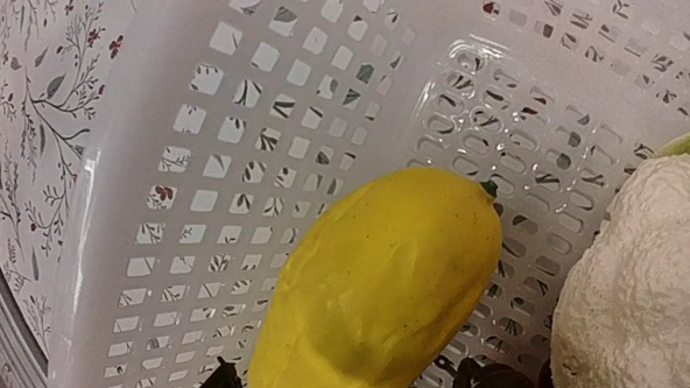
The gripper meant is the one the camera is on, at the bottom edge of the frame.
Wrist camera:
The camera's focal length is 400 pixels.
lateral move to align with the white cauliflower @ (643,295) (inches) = 3 to the right
